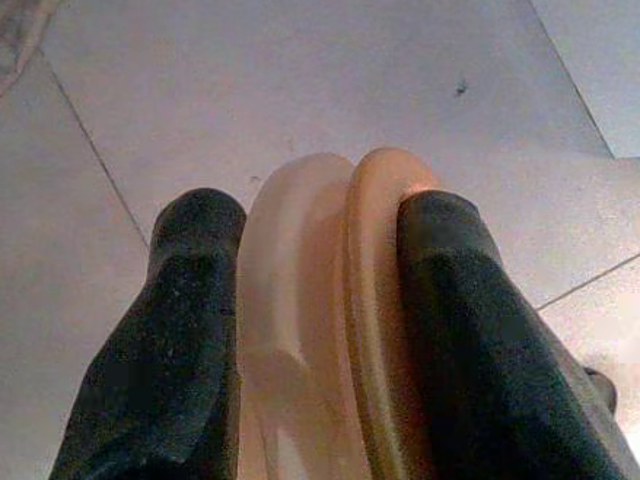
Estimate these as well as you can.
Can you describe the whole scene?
Two dark gripper fingers reach in from the bottom of the view, with a pale, see-through object and its rounded orange-tan rim between them. Behind them is a pale, tiled surface with thin dark seams and a small dark speck.
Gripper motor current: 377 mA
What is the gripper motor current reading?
The gripper motor current is 377 mA.
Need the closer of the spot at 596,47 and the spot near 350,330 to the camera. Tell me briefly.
Going with the spot near 350,330.
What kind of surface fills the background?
It is a pale surface with thin dark lines across it, like large floor tiles.
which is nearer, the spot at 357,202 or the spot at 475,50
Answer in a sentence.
It looks like the spot at 357,202 is nearer.
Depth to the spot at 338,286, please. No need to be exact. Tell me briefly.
Approximately 8 cm.
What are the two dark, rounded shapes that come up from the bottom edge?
They look like the gripper's two fingers.
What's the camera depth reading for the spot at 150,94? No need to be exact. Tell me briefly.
63 cm or so.
